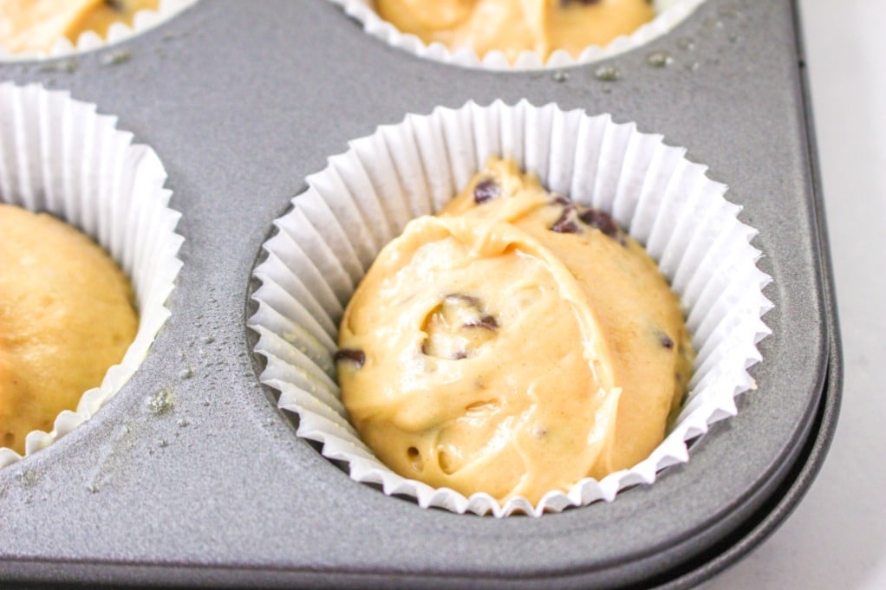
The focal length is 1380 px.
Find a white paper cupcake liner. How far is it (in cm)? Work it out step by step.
Location: (430, 183)
Edges: (256, 275), (759, 253)
Size in pixels = √((759 − 256)² + (275 − 253)²) = 503 px
Real size ≈ 7.2 cm
Depth = focal length × real size ÷ size in pixels = 1380 × 7.2 ÷ 503 = 19.8 cm
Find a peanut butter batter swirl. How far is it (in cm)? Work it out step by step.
Location: (511, 345)
Edges: (338, 355), (687, 334)
Size in pixels = √((687 − 338)² + (355 − 334)²) = 350 px
Real size ≈ 4.6 cm
Depth = focal length × real size ÷ size in pixels = 1380 × 4.6 ÷ 350 = 18.1 cm
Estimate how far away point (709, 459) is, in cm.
16.6
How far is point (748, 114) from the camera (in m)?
0.201
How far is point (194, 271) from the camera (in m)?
0.190
